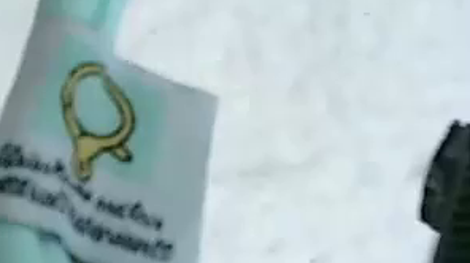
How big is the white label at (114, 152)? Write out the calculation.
True size ≈ 2.9 cm
Edges: (79, 258), (142, 69)
Size in the image = √((142 − 79)² + (258 − 69)²) = 199 px
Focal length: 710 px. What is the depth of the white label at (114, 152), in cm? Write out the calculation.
Distance = focal length × true size / size in the image = 710 × 2.9 / 199 = 10.3 cm
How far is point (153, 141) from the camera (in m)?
0.11
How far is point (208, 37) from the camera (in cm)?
29.9
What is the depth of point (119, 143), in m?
0.10
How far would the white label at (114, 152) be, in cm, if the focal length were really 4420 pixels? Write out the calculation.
Distance = focal length × true size / size in the image = 4420 × 2.9 / 199 = 64.4 cm
